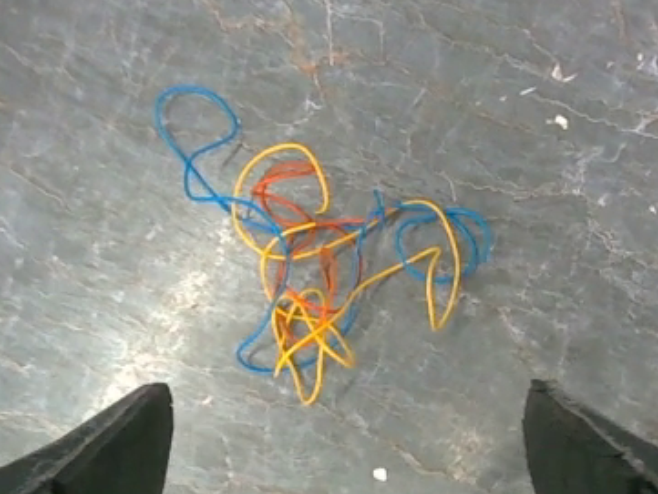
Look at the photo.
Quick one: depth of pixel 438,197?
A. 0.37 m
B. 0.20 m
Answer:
A. 0.37 m
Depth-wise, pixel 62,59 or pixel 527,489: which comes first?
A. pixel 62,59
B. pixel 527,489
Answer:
B. pixel 527,489
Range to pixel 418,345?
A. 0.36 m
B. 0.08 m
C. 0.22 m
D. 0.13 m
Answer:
A. 0.36 m
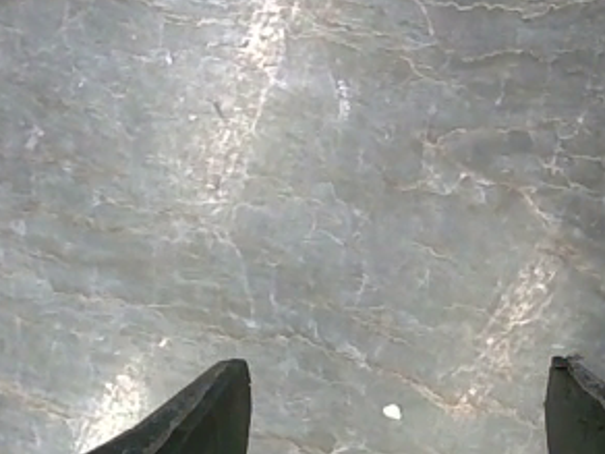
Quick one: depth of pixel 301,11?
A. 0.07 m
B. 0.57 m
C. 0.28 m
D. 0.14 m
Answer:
C. 0.28 m
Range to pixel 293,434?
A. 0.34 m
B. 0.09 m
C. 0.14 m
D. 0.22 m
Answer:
A. 0.34 m
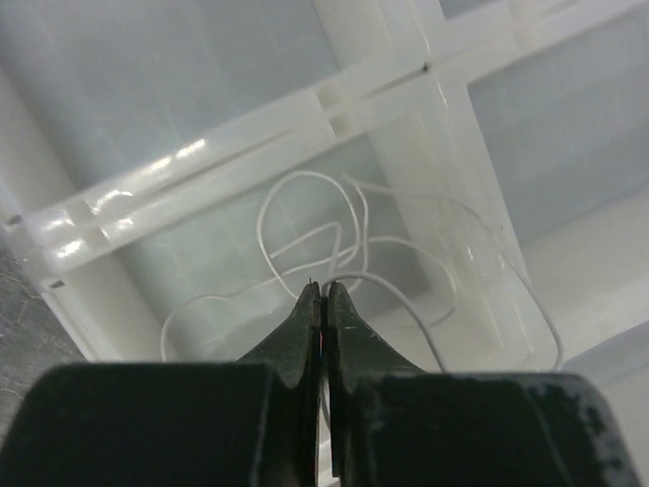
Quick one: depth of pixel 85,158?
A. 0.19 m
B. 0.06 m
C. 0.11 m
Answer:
A. 0.19 m
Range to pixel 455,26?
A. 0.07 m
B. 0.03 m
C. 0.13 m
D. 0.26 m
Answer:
C. 0.13 m
